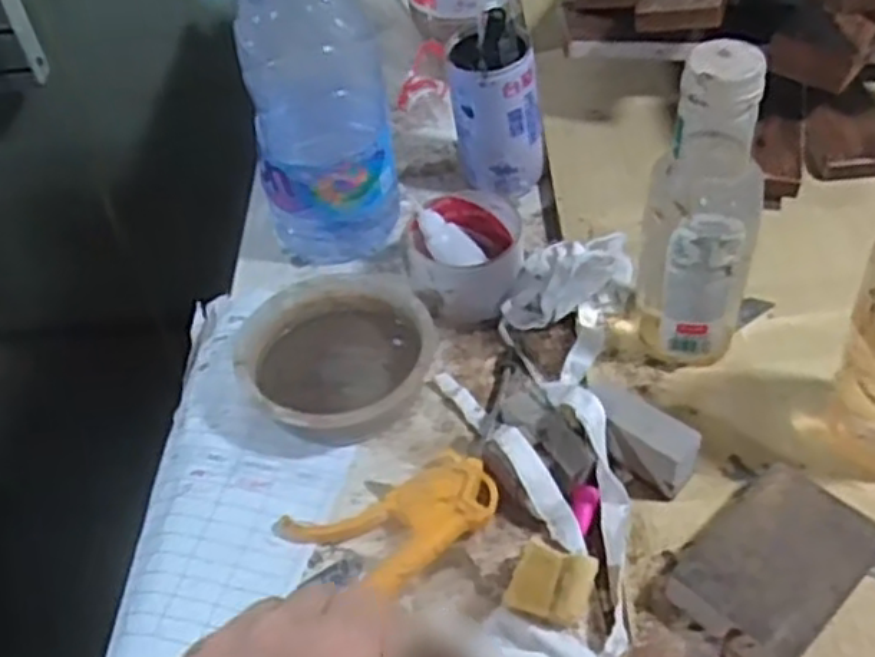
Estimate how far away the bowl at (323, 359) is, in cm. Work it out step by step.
Opposite edges: (233, 351), (437, 351)
Real size ≈ 13.6 cm
Size in pixels = 437 - 233 = 204 px
Focal length ≈ 930 px
Depth = focal length * real size / size in pixels = 930 * 13.6 / 204 = 62.0 cm
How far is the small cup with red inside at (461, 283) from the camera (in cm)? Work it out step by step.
Opposite edges: (464, 190), (464, 325)
Real size ≈ 9.6 cm
Size in pixels = 325 - 190 = 135 px
Depth = focal length * real size / size in pixels = 930 * 9.6 / 135 = 66.1 cm
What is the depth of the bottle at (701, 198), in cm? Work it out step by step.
Opposite edges: (733, 39), (678, 364)
Real size ≈ 19.0 cm
Size in pixels = sqrt((733 - 678)^2 + (364 - 39)^2) = 330 px
Depth = focal length * real size / size in pixels = 930 * 19.0 / 330 = 53.5 cm
